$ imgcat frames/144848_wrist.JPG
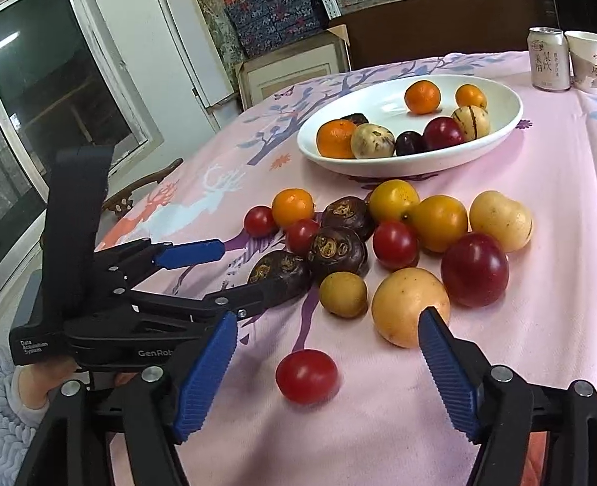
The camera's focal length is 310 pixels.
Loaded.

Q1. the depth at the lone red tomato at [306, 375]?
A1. approximately 14.4 centimetres

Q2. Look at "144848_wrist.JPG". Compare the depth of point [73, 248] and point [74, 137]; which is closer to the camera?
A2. point [73, 248]

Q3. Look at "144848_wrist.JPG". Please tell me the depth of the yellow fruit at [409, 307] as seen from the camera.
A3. approximately 14.3 centimetres

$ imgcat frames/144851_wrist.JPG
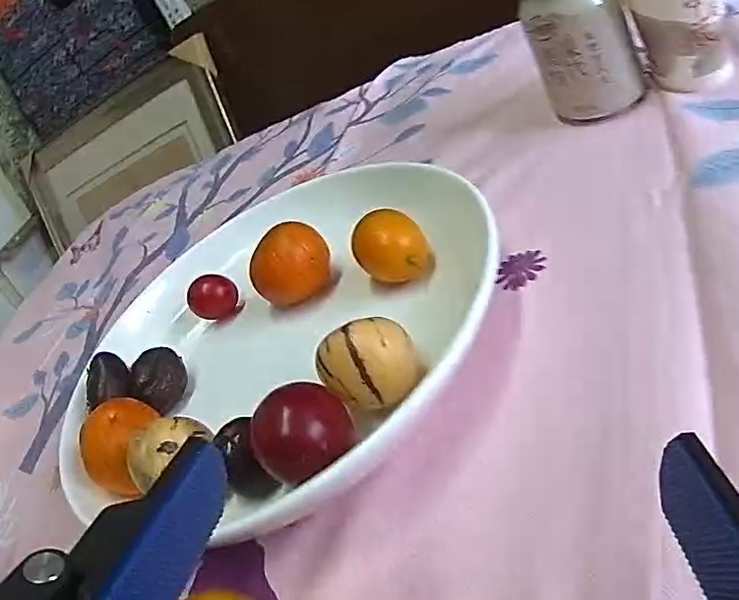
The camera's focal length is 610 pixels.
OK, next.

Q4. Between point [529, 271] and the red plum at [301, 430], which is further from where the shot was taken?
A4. point [529, 271]

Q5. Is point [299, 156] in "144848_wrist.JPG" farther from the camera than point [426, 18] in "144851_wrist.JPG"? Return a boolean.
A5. false

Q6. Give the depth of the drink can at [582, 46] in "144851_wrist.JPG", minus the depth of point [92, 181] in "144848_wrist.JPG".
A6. 20.5 centimetres

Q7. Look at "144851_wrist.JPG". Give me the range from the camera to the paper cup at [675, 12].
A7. approximately 28.3 centimetres

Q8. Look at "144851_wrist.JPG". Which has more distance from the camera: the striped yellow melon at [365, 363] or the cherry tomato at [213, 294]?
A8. the cherry tomato

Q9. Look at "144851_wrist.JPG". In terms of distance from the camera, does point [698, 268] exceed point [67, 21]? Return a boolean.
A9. false

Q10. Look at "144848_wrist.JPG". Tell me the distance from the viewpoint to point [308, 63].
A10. approximately 121.2 centimetres

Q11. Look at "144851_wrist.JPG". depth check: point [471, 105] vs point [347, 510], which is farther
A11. point [471, 105]

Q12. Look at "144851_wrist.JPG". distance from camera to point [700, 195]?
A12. approximately 24.6 centimetres

